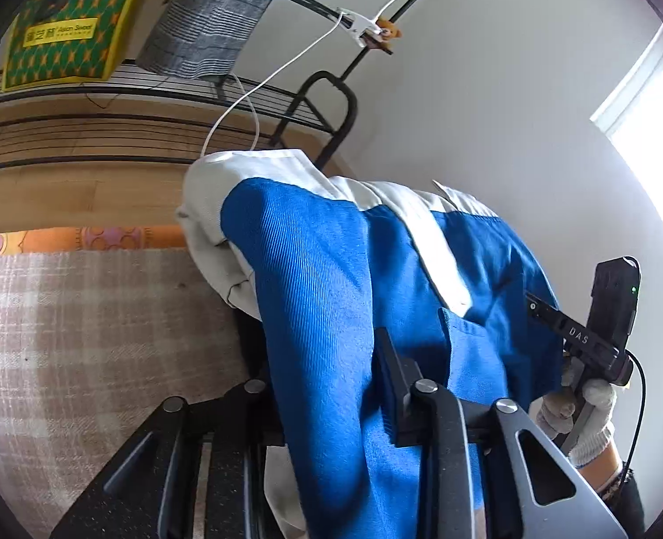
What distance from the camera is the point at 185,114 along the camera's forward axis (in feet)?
2.356

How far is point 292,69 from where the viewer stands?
0.849 m

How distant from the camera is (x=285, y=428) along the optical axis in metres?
0.067

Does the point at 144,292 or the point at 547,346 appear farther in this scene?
the point at 547,346

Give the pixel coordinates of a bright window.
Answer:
(646,119)

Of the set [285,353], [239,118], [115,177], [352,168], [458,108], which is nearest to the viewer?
[285,353]

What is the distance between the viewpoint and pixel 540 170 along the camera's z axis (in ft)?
1.895

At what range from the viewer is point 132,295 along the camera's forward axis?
12.7 cm

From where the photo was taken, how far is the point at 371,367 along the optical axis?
0.091 m

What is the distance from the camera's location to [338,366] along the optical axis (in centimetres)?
7.6

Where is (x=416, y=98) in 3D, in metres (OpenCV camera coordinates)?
(0.317, -0.640, 0.842)

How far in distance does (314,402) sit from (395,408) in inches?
0.96

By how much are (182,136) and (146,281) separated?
73.4 cm

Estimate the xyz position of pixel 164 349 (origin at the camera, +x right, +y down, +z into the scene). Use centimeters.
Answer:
(-9.1, 4.4, 12.3)

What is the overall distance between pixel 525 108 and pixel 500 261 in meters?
0.768

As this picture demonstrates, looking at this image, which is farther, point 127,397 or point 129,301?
point 129,301

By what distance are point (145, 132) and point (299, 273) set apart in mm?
819

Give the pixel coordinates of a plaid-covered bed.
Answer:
(94, 318)

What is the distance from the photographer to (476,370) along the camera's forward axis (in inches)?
5.16
